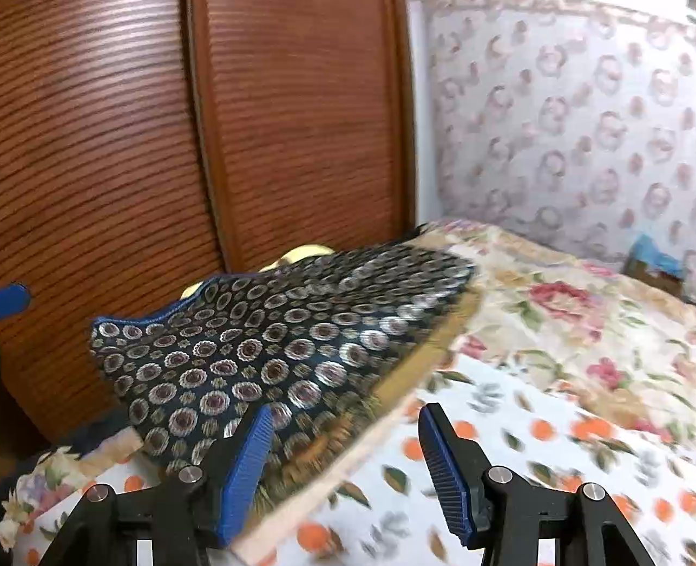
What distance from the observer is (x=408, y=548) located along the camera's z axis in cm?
14.1

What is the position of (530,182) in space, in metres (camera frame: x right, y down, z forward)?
(0.840, -0.492, 1.346)

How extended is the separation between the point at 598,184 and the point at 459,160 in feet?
2.276

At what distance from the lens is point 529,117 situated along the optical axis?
1.212 meters

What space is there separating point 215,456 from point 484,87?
5.511 feet

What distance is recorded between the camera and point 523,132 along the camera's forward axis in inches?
49.76

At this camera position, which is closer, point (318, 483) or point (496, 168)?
point (318, 483)

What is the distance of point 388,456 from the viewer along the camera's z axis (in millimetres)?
200

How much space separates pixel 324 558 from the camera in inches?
5.46

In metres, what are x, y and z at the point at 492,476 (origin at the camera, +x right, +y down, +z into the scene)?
(0.037, 0.047, 0.068)

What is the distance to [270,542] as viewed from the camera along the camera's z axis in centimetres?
14.7

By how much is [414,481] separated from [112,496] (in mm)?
178

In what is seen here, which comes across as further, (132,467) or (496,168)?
(496,168)

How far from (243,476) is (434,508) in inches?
5.70

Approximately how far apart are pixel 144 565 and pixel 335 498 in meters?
0.137

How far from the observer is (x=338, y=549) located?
144mm

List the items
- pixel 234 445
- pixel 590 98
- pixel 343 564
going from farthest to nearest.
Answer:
pixel 590 98 > pixel 343 564 > pixel 234 445

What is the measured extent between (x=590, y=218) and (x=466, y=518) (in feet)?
5.350

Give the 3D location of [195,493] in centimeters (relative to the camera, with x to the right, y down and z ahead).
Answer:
(-3.6, 4.8, 6.1)

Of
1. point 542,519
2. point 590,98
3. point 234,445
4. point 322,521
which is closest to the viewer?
point 542,519

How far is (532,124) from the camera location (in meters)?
1.218

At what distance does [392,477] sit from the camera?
7.27 inches

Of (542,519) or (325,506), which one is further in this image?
(325,506)
